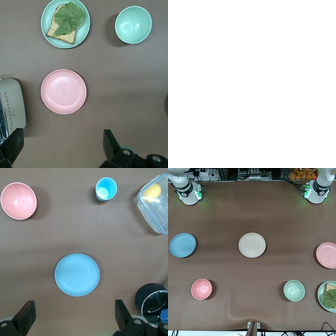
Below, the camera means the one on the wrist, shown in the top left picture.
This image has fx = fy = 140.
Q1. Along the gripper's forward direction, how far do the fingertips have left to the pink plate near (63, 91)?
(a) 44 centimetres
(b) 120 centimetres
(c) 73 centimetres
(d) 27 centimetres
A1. (a)

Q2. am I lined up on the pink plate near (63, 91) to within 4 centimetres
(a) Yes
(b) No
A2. (a)

